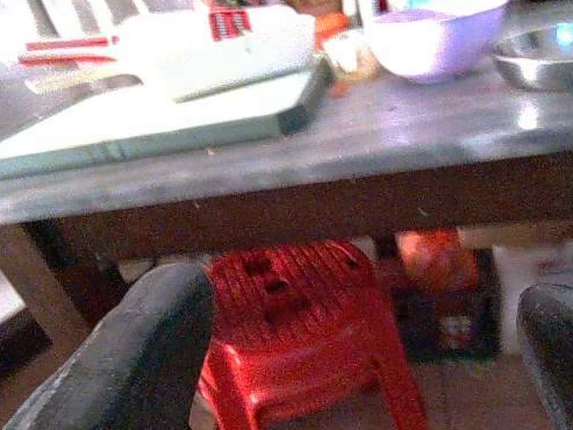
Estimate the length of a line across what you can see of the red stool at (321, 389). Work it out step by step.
True span ≈ 29.2 cm
Endpoints: (213, 417), (409, 368)
Span in the image = sqrt((409 - 213)^2 + (417 - 368)^2) = 202 px
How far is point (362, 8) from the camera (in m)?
0.816
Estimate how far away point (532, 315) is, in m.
0.099
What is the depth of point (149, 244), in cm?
43.4
